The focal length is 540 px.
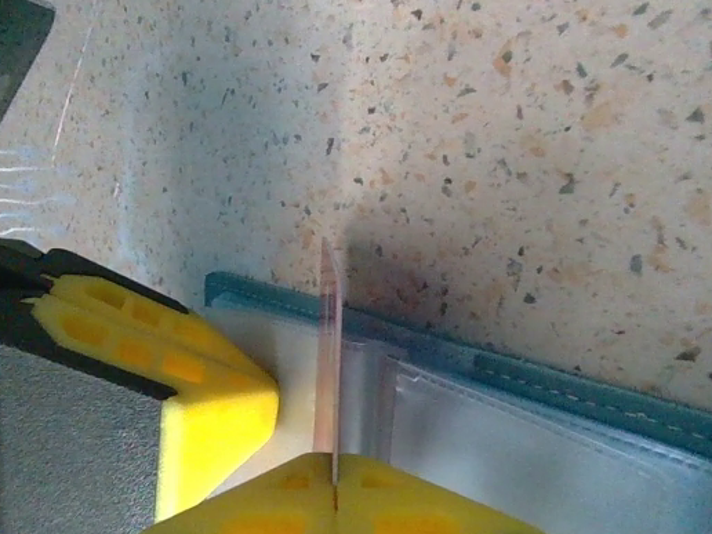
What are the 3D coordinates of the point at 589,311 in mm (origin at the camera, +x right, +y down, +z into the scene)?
(40, 8, 93)

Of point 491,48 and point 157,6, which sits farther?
point 157,6

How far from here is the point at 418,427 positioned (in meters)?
0.116

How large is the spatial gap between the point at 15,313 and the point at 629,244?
0.116 metres

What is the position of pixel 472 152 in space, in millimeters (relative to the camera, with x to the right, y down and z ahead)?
(22, -22, 106)

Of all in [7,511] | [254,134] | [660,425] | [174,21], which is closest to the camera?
[660,425]

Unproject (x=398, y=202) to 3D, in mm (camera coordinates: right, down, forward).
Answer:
(9, -14, 119)

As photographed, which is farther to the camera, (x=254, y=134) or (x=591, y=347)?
(x=254, y=134)

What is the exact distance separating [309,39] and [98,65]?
0.439ft

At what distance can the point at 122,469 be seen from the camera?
10.9cm

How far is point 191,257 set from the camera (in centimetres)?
18.5

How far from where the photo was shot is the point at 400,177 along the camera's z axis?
0.388 ft

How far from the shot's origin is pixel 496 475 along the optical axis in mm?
106

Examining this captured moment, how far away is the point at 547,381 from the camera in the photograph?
97mm

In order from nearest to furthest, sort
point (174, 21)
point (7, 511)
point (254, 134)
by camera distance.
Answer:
point (7, 511) < point (254, 134) < point (174, 21)

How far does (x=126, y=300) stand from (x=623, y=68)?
0.120 meters

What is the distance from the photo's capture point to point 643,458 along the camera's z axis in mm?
87

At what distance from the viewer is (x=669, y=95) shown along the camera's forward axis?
0.082 meters

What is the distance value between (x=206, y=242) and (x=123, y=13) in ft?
0.324

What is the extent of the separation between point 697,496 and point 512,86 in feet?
0.238

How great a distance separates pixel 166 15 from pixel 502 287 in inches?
5.81

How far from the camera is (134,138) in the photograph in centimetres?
20.5

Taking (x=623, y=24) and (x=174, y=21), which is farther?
(x=174, y=21)
